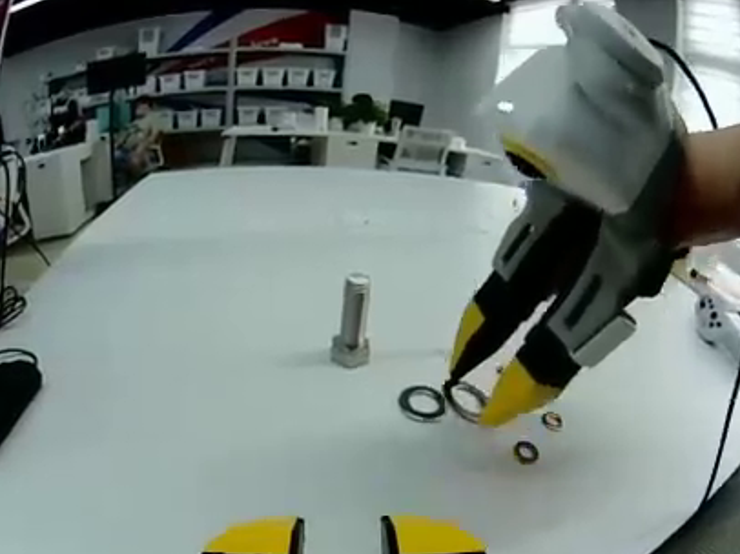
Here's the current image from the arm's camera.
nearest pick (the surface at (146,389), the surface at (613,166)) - The surface at (613,166)
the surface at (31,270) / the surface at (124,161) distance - 1.78 meters
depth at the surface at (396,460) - 0.21 meters
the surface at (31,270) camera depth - 2.04 meters
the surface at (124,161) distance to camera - 3.38 meters
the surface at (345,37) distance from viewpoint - 4.66 meters
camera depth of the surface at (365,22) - 4.69 meters
